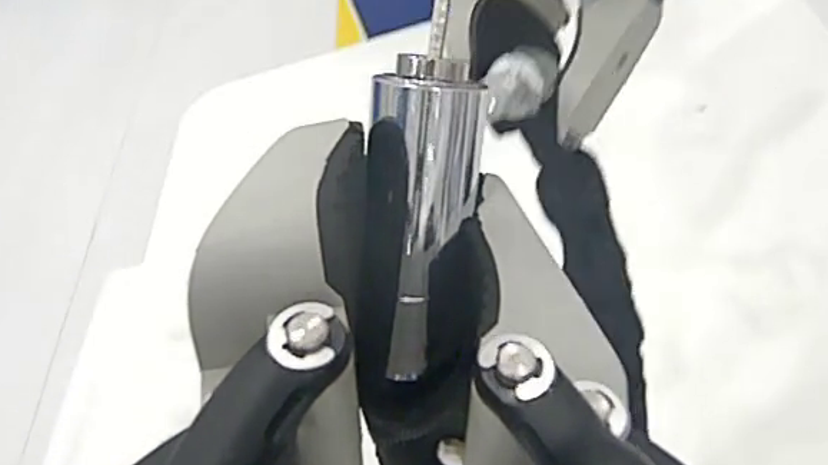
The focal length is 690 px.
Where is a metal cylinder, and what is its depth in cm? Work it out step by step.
Position in the image: (431, 100)
Endpoints: (418, 376), (432, 57)
Apparent span = √((432 - 418)² + (376 - 57)²) = 319 px
True span ≈ 5.4 cm
Distance = focal length · true span / apparent span = 690 · 5.4 / 319 = 11.7 cm
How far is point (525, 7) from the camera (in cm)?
21.8
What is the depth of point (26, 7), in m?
2.628
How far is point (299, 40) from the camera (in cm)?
189.3
